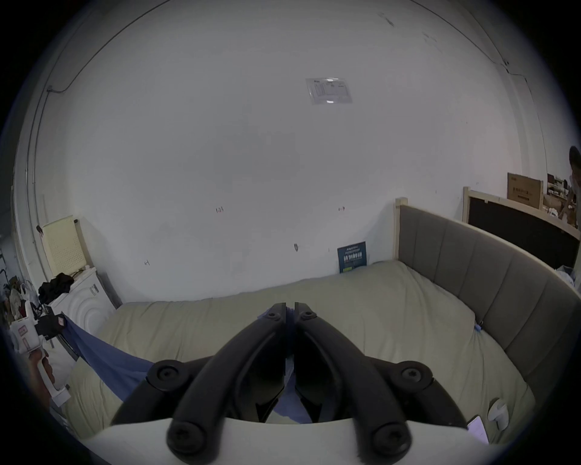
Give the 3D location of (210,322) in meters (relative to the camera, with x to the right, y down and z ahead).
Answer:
(-0.374, 0.418, 0.677)

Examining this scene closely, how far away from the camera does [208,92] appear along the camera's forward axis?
61.6cm

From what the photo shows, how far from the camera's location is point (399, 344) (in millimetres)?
394

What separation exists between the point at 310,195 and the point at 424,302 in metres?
0.698

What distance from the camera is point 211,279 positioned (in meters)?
0.907

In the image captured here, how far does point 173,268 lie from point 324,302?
0.877 metres

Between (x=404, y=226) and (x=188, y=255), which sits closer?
(x=404, y=226)

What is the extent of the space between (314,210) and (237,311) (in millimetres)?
623

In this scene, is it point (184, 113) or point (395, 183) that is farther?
point (395, 183)

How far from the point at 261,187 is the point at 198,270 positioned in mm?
596

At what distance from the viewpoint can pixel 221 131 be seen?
27.30 inches

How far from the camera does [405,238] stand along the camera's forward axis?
2.520ft

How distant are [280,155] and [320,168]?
20.2cm

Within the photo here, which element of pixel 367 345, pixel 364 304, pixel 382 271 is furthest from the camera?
pixel 382 271

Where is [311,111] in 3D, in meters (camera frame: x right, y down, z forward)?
(0.103, -0.594, 0.703)

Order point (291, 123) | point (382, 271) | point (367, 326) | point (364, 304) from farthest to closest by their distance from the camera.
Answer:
point (382, 271), point (291, 123), point (364, 304), point (367, 326)

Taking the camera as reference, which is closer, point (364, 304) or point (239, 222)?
point (364, 304)

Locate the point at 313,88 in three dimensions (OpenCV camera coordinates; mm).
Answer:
(114, -729, 663)

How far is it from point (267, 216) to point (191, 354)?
717 millimetres

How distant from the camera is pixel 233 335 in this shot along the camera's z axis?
0.590m

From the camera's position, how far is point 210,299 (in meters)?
0.874

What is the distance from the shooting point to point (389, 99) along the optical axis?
68.1 cm

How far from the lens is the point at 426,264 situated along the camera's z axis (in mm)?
608
